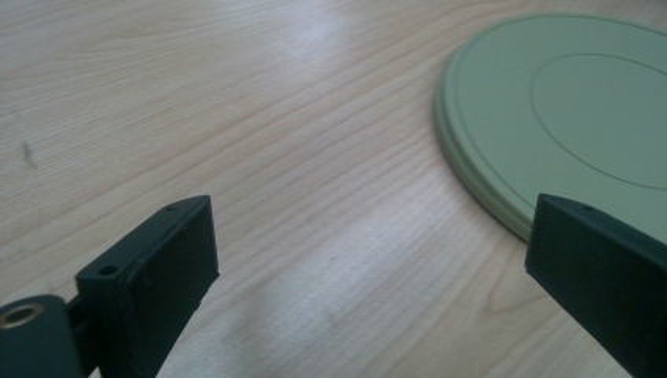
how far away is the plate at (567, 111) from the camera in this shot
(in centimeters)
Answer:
15.9
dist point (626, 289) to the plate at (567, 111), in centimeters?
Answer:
12.2
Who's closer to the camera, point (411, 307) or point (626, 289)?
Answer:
point (626, 289)
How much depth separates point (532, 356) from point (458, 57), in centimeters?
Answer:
6.4
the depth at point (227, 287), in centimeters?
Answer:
12.7
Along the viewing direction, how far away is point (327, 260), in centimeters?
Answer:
13.3
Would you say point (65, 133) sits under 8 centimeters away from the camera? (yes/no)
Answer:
No
